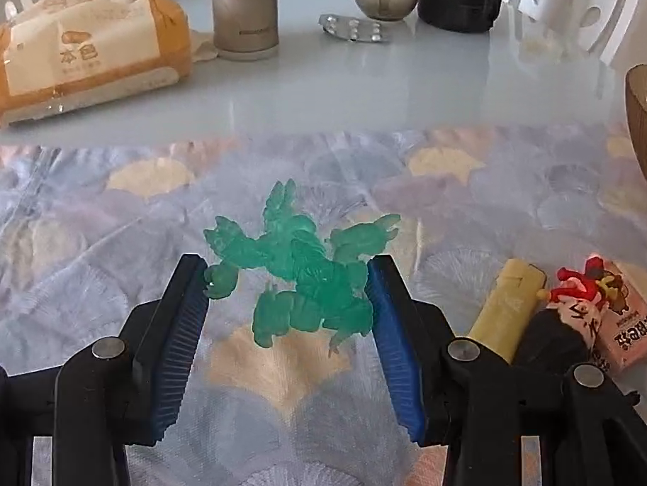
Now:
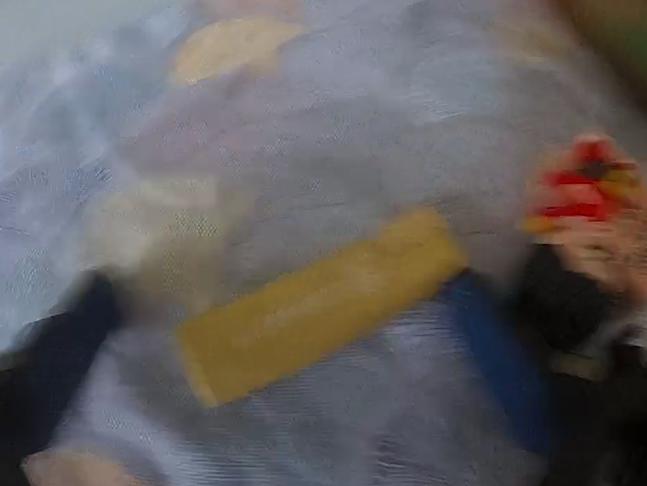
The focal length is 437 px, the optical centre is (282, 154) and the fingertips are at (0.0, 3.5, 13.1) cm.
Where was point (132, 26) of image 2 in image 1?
[383, 133]
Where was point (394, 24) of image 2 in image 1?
[540, 174]
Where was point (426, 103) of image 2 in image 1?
[546, 218]
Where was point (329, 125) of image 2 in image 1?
[488, 215]
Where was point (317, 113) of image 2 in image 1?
[483, 207]
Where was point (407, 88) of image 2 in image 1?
[537, 208]
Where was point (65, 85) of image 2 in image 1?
[339, 151]
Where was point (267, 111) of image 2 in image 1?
[456, 199]
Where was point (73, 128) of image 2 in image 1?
[343, 175]
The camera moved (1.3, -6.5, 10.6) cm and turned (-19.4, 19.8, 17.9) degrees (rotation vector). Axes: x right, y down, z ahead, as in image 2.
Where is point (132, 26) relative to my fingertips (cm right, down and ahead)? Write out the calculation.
Match in image 1: (383, 133)
Lens distortion: too large to triangulate
Depth ≈ 19.1 cm
Right of the camera ≈ -7.1 cm
Down from the camera ≈ -6.0 cm
Offset = (right, down, depth) - fingertips = (-7.1, -6.0, 19.1) - (0.0, 3.5, 13.1) = (-7.1, -9.5, 6.0) cm
Between the fingers? no
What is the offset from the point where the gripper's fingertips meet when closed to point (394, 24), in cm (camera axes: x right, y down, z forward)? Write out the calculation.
Match in image 1: (540, 174)
Lens distortion: significant, but it mostly cancels in the depth
With the camera's turn undone = (540, 174) rotated by (19.4, -19.8, -17.9) degrees = (348, -24)
Shift in y = -24 - 24 = -48 px
Pixels from centre = -24 - 154 = -178 px
Depth = (focal length * move down - pixels from centre * move ahead) / shift = (437 * (-6.5) - (-178) * 10.6) / (-48) = (-2840.5 - (-1886.8)) / (-48) = -953.7 / (-48) = 19.9 cm
Right of the camera ≈ 5.4 cm
Down from the camera ≈ -6.2 cm
Offset = (right, down, depth) - fingertips = (5.4, -6.2, 19.9) - (0.0, 3.5, 13.1) = (5.4, -9.7, 6.8) cm
Between the fingers? no
